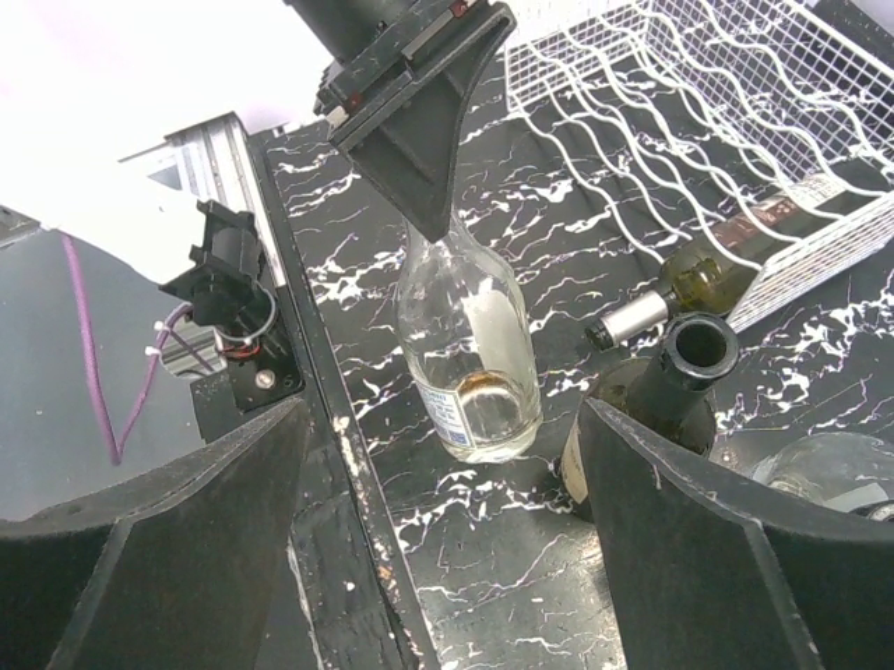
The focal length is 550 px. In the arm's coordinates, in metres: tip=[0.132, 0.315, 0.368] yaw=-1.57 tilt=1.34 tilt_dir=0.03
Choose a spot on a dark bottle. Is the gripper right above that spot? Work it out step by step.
Dark bottle: at (660, 391)
Spot straight below the gripper: (493, 553)
Offset right in the image ≈ 0.085 m
Offset up in the image ≈ 0.039 m
Image right, in the arm's axes = (cos(yaw), sin(yaw)) = (cos(-1.57), sin(-1.57)) = (0.001, -1.000)
Image up, in the arm's axes = (-sin(yaw), cos(yaw)) = (1.000, 0.001)
Move = offset right · image right + offset up · image up = 0.085 · (0.001, -1.000) + 0.039 · (1.000, 0.001) = (0.039, -0.085) m
New position = tip + move = (0.132, 0.315) + (0.039, -0.085) = (0.171, 0.230) m
Length of the move = √(0.039² + (-0.085)²) = 0.094 m
Lined up (within 0.02 m)? 0.094 ≥ 0.02, so no
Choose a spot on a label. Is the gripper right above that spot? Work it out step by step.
Label: at (442, 404)
Spot straight below the gripper: (493, 553)
Offset right in the image ≈ -0.027 m
Offset up in the image ≈ 0.083 m
Image right, in the arm's axes = (cos(yaw), sin(yaw)) = (cos(-1.57), sin(-1.57)) = (0.001, -1.000)
Image up, in the arm's axes = (-sin(yaw), cos(yaw)) = (1.000, 0.001)
Move = offset right · image right + offset up · image up = -0.027 · (0.001, -1.000) + 0.083 · (1.000, 0.001) = (0.083, 0.027) m
New position = tip + move = (0.132, 0.315) + (0.083, 0.027) = (0.215, 0.342) m
Length of the move = √(0.083² + 0.027²) = 0.087 m
Lined up (within 0.02 m)? 0.087 ≥ 0.02, so no
